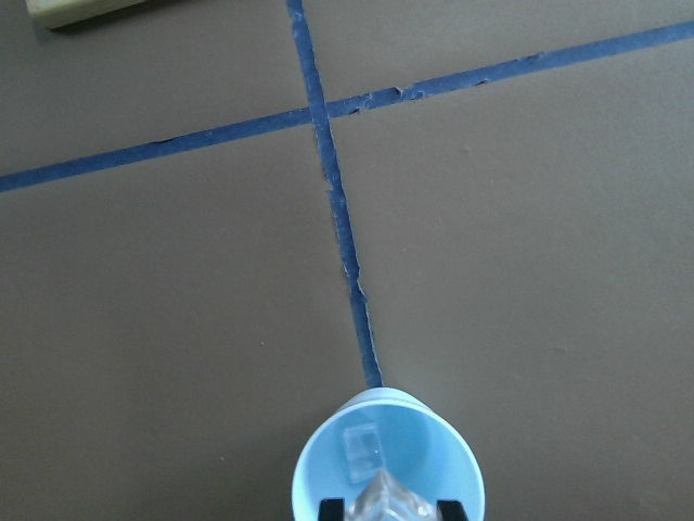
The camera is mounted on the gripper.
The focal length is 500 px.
1. Kindly provide the distance between the point at (x=349, y=479) and the point at (x=550, y=185). Measure in metres. No need to be exact.
0.20
2. How far apart are the point at (x=418, y=150) and the point at (x=380, y=73) in real space, point to point? Measure in metres. No need to be exact.
0.05
3. How far into the scene is the point at (x=550, y=185), counting from the camera? Measure in metres. No need to be exact.
0.29
4. Estimate the distance from the camera to the point at (x=418, y=150). Measure in metres. No need to be exact.
0.30
5. I'd like the distance from the camera to the point at (x=349, y=479). Measure in metres. No need to be exact.
0.27
